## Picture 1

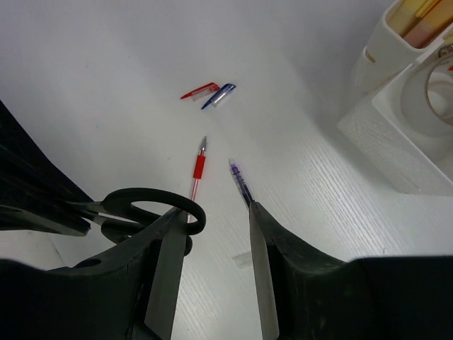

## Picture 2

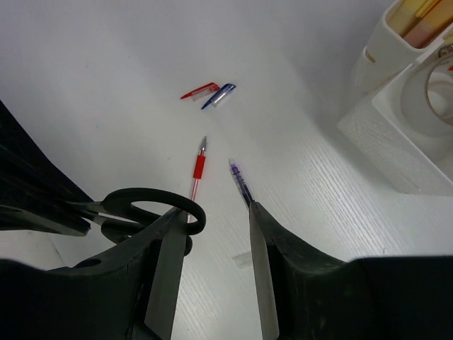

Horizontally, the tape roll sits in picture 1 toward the right.
